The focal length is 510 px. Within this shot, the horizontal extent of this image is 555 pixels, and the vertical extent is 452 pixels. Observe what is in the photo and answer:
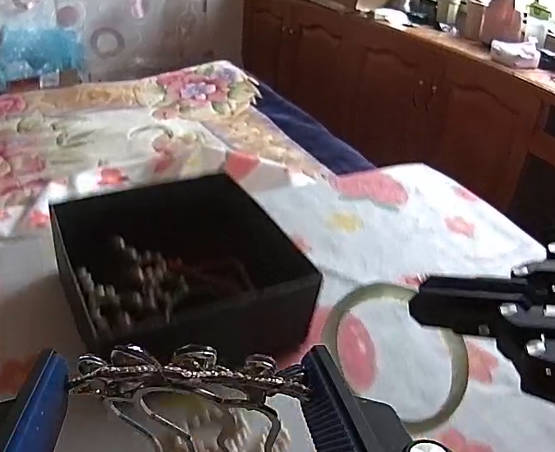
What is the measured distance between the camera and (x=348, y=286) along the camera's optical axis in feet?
1.175

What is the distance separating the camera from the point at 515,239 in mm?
447

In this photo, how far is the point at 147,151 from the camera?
110.6 centimetres

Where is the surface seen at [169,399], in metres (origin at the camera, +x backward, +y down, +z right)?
(-0.256, 0.094, -0.056)

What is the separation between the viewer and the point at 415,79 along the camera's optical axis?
1.573 meters

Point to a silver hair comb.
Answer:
[186,375]

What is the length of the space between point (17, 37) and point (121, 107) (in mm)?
888

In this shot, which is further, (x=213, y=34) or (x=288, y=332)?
(x=213, y=34)

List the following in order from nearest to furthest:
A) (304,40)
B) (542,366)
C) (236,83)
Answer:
(542,366), (236,83), (304,40)

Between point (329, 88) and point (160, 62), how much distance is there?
77.6 cm

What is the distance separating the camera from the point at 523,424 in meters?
0.269

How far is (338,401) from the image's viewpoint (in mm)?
98

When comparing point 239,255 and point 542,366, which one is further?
point 239,255

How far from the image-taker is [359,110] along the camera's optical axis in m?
1.823

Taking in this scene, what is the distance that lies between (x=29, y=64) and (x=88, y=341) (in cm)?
186.9

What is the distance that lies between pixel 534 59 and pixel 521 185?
388mm

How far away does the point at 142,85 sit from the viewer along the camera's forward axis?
140.6cm

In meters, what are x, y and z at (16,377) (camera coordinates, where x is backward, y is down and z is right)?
(-0.247, 0.086, -0.144)

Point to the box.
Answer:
[186, 264]
